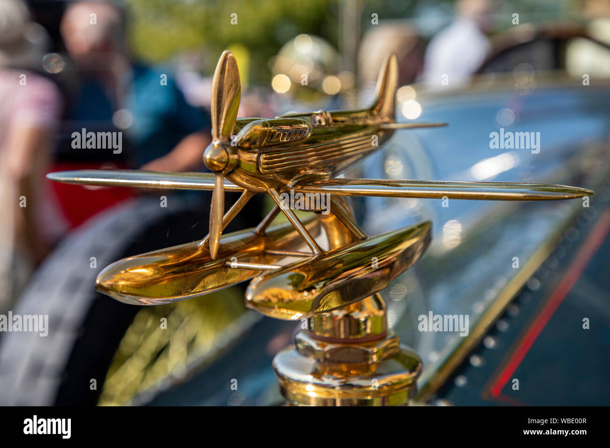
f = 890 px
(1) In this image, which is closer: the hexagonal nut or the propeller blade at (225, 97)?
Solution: The propeller blade
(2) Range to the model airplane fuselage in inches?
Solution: About 12.5 in
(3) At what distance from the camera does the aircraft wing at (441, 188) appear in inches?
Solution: About 11.8 in
